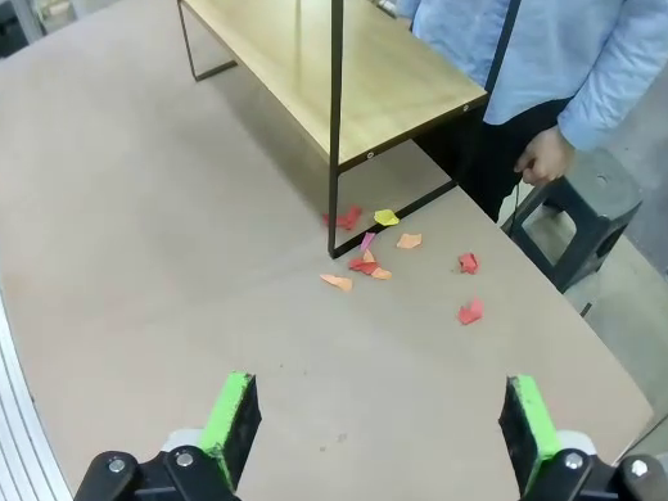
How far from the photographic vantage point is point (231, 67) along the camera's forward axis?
749mm

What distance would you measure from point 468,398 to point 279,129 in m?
0.447

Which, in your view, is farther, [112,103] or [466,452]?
[112,103]

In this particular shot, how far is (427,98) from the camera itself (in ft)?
1.429

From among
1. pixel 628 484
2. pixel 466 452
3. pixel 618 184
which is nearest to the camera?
pixel 628 484

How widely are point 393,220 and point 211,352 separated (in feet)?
0.856

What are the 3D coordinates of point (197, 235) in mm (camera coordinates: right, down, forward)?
(-175, -19, 581)

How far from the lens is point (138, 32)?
0.859m

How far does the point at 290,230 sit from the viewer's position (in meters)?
0.569

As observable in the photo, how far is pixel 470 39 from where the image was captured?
0.588 metres

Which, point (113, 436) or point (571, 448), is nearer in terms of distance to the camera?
point (571, 448)

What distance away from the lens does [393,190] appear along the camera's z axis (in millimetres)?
586

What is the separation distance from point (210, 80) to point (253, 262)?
1.225ft

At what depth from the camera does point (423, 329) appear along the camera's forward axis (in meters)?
0.489

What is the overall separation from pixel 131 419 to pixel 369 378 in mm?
269

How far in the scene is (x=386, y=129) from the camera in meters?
0.419

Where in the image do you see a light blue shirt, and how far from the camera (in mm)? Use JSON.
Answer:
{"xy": [608, 16], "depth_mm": 476}

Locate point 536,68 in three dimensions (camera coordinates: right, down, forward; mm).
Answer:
(281, -253, 578)
